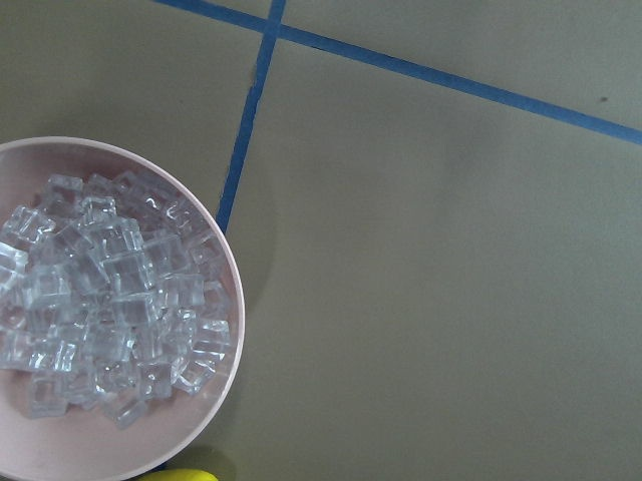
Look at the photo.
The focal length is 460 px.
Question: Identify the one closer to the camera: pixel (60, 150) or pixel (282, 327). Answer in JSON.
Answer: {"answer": "pixel (60, 150)"}

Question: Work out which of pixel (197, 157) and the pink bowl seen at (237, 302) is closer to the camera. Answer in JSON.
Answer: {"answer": "pink bowl seen at (237, 302)"}

